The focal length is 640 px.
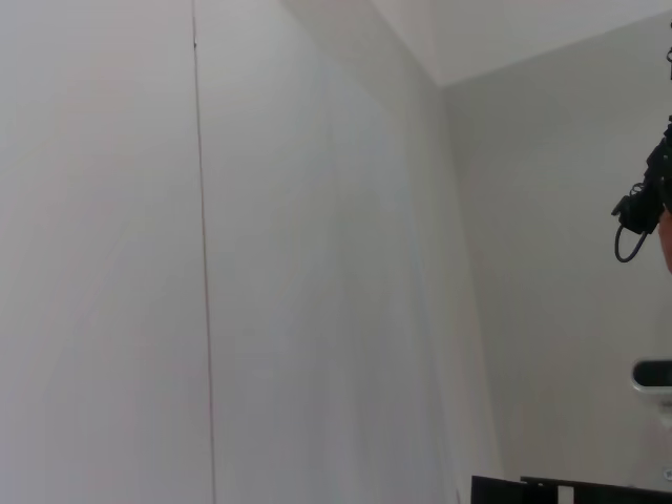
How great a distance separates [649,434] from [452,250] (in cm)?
59.0

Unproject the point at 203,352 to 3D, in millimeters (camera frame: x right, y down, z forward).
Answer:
(-135, 104, 687)

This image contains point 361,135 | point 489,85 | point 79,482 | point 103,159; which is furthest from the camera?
point 489,85

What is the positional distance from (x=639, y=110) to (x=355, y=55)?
0.75 m

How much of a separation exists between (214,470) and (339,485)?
25.9 centimetres

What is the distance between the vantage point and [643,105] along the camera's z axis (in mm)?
1563

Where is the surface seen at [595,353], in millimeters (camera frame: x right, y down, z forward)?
(618, 229, 1498)

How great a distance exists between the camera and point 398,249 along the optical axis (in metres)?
1.27

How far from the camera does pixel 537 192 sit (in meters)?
1.65

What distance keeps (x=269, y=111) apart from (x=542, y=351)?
975mm

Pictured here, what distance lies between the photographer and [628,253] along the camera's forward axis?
1.51 metres

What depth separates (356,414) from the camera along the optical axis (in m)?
0.95

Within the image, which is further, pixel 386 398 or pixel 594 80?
pixel 594 80

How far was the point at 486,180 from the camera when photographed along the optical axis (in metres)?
1.73

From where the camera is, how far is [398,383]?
1115 millimetres

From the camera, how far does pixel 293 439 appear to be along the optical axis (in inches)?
31.31

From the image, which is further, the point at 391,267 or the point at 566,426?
the point at 566,426

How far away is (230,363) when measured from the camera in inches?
28.44

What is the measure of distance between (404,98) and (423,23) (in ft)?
1.45

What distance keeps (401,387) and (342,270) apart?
9.88 inches

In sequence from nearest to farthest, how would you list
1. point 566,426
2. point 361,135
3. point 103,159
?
point 103,159
point 361,135
point 566,426

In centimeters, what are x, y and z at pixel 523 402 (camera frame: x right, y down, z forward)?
(46.9, 35.8, 155.7)
